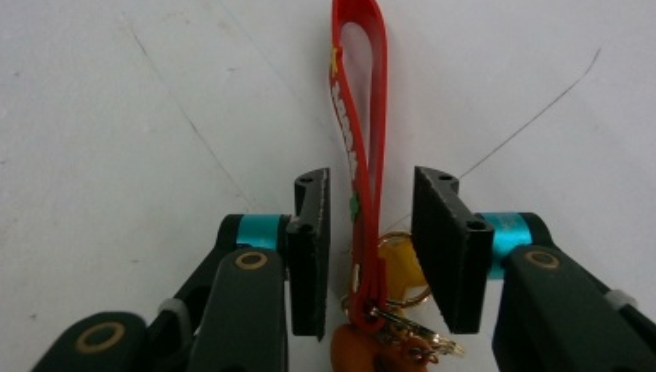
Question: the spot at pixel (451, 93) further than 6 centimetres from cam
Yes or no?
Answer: yes

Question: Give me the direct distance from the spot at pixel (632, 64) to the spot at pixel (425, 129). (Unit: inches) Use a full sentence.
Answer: A straight line from the spot at pixel (632, 64) to the spot at pixel (425, 129) would be 3.0 inches long.

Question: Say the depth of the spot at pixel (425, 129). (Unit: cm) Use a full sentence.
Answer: Along the camera's viewing axis, the spot at pixel (425, 129) is 12.7 centimetres out.

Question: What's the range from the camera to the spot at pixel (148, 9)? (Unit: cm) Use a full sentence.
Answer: Looking through the camera, the spot at pixel (148, 9) is about 14.7 centimetres away.

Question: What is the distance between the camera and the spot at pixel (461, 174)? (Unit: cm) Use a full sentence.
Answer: In camera coordinates, the spot at pixel (461, 174) has a depth of 12.3 centimetres.

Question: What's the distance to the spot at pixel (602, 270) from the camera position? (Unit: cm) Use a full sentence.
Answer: The range from the camera to the spot at pixel (602, 270) is 11.3 centimetres.

